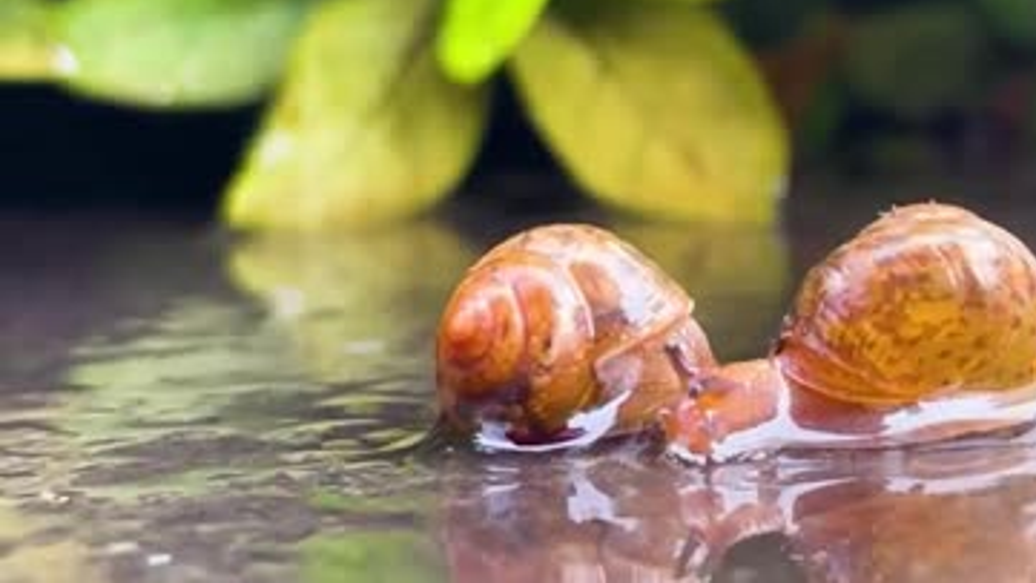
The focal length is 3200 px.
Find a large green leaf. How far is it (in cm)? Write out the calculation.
Pixel: (655, 110)
Endpoints: (526, 38), (784, 185)
Size in pixels = √((784 - 526)² + (185 - 38)²) = 297 px
Actual size ≈ 3.5 cm
Distance from the camera = focal length · actual size / size in pixels = 3200 · 3.5 / 297 = 37.7 cm
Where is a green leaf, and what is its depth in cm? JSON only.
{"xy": [185, 30], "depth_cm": 36.7}
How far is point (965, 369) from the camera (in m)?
0.267
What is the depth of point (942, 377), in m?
0.267
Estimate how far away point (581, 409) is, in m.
0.267
